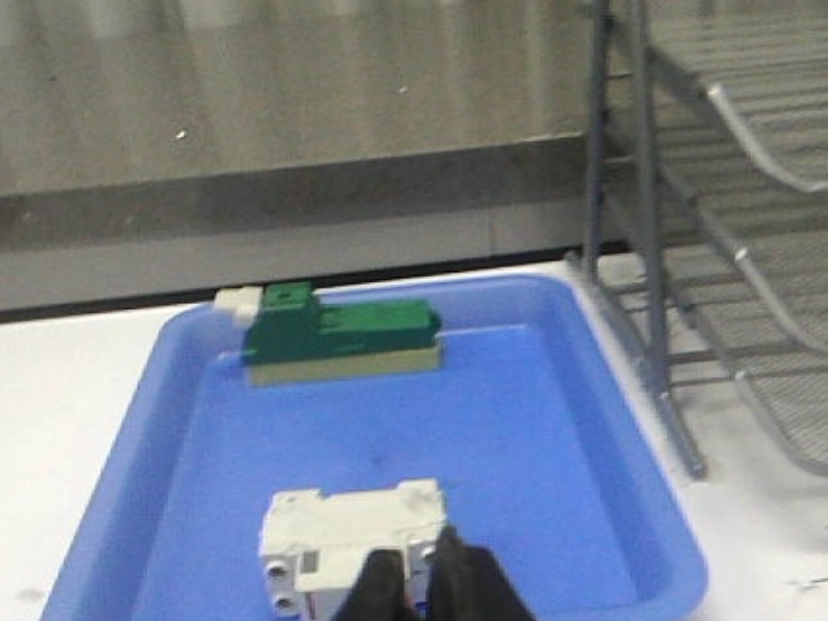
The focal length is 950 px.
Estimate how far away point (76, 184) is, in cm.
65.5
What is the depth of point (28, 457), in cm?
53.4
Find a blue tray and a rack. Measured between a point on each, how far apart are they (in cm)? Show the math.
Blue tray: pixel (523, 428), depth: about 51.0 cm
Rack: pixel (782, 128), depth: about 42.8 cm
Offset in the image plane: about 17.4 cm
Depth offset = 51.0 - 42.8 = 8.2 cm
Straight-line distance = sqrt(offset in the image plane^2 + depth offset^2) = sqrt(17.4^2 + 8.2^2) = 19.2 cm
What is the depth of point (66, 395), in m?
0.592
